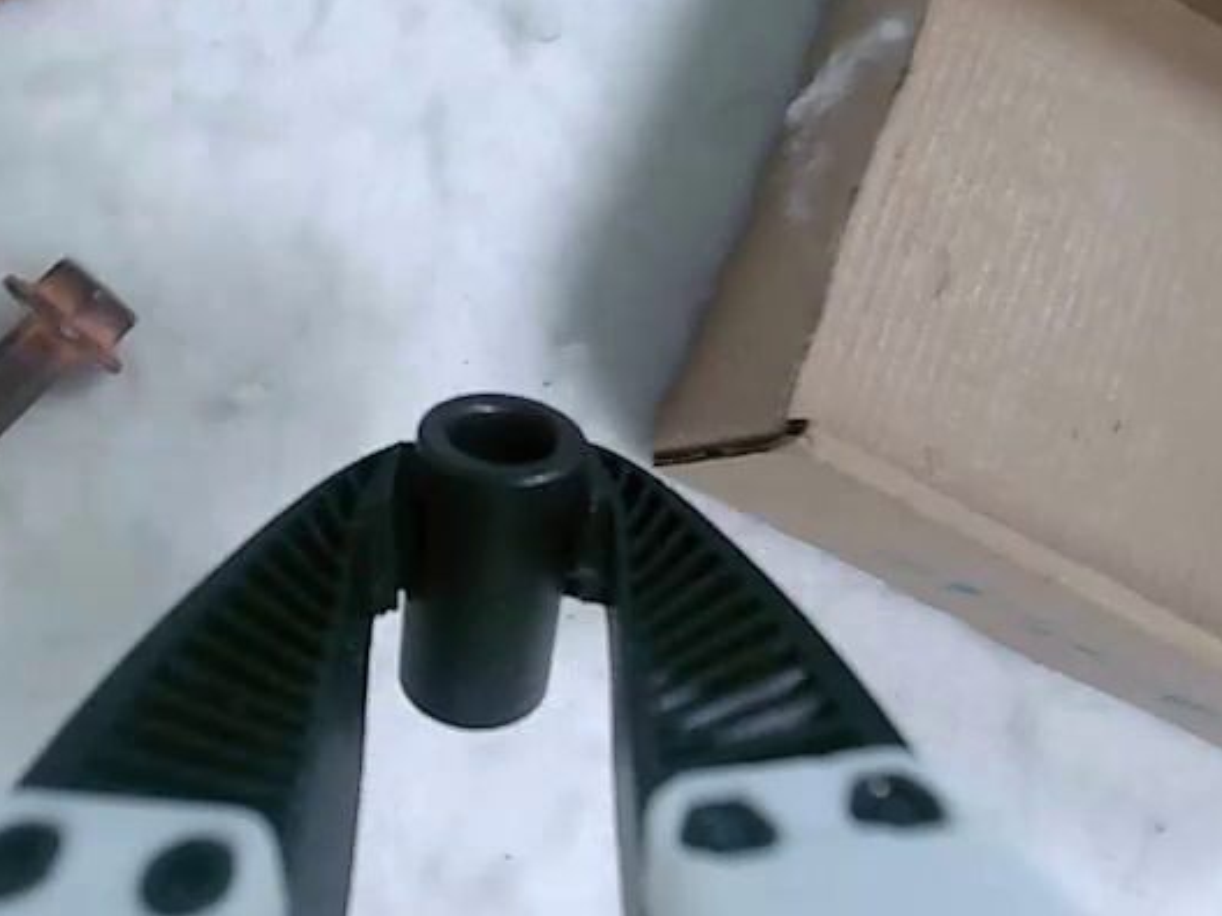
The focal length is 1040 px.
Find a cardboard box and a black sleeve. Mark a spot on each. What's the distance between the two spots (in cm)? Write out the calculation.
Cardboard box: pixel (1053, 272), depth ≈ 19.9 cm
Black sleeve: pixel (492, 555), depth ≈ 11.6 cm
Difference across the image ≈ 10.8 cm
Depth difference = 19.9 − 11.6 = 8.3 cm
Straight-line distance = √(difference across the image² + depth difference²) = √(10.8² + 8.3²) = 13.6 cm
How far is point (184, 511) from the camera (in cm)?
16.0
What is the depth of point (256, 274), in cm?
17.0
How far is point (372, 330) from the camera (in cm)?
17.1
